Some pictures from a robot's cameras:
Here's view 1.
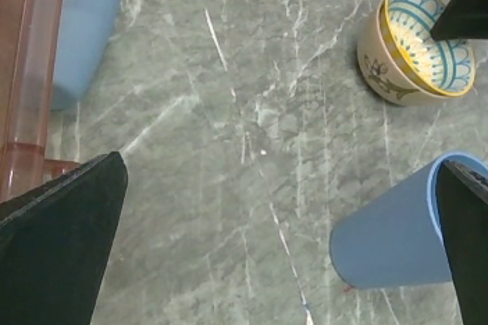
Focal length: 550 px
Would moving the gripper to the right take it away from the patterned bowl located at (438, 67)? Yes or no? No.
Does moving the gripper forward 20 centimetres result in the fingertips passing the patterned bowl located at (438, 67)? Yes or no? No.
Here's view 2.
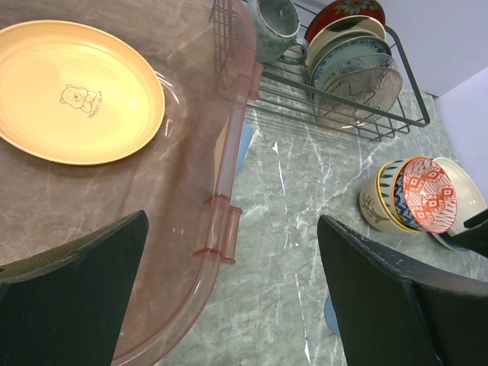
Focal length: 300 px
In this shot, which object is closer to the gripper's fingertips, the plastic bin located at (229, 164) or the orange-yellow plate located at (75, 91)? The plastic bin.
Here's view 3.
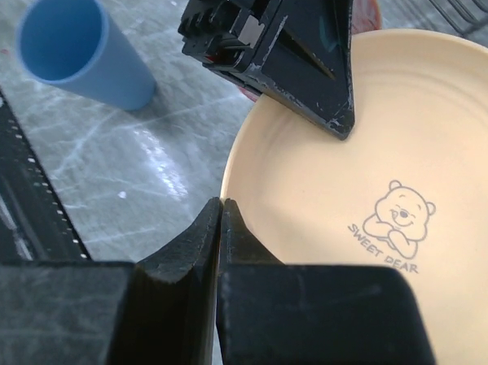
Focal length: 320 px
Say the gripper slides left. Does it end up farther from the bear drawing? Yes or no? Yes.
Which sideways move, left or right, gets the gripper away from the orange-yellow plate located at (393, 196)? Left.
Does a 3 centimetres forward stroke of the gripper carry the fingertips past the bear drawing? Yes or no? Yes.
